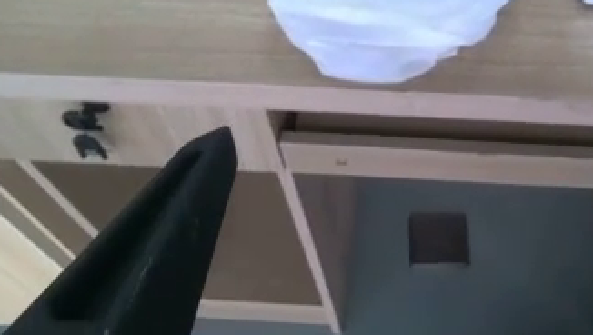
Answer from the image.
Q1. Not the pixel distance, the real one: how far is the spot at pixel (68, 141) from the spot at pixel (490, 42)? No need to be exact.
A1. around 37 cm

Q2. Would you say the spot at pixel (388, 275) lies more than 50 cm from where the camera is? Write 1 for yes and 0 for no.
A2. 1

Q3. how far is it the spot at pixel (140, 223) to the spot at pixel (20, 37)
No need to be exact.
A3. around 45 cm

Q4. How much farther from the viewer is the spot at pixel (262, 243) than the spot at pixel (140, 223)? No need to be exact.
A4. around 92 cm

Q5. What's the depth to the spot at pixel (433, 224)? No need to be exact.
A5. around 111 cm

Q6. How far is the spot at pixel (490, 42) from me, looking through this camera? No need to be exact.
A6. around 44 cm

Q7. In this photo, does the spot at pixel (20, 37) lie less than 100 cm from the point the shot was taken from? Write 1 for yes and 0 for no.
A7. 1

